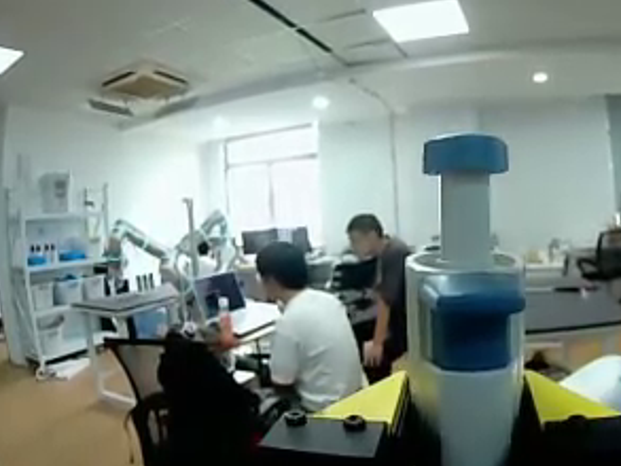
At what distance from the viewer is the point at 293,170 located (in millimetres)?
5916

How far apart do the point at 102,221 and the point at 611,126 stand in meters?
6.04

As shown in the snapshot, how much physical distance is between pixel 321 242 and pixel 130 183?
2.58 meters

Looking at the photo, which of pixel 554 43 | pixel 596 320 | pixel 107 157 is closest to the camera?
pixel 596 320

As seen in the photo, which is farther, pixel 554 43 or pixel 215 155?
pixel 215 155

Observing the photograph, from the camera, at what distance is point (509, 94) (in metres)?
4.46

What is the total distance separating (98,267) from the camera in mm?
4722

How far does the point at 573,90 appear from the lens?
164.51 inches

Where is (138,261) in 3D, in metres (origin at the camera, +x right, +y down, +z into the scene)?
(-1.642, 0.273, 4.023)

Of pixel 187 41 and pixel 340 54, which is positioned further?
pixel 340 54

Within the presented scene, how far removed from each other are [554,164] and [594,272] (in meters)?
1.40

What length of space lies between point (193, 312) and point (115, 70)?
7.324 ft

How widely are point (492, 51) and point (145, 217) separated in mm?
4434

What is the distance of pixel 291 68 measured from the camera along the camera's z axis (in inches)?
158.39

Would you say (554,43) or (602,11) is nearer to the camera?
(602,11)

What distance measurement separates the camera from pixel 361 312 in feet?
8.70

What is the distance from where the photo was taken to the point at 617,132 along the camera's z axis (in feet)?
13.97

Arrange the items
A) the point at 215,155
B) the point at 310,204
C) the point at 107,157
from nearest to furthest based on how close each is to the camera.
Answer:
the point at 107,157 < the point at 310,204 < the point at 215,155

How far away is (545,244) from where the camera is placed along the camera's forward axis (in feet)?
15.15

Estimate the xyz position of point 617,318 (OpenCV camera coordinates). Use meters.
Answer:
(1.216, 0.377, 1.494)

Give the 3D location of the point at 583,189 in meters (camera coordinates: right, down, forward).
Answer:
(3.099, -0.491, 4.451)

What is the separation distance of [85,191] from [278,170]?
2581 millimetres

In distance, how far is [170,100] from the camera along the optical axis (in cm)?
470.4
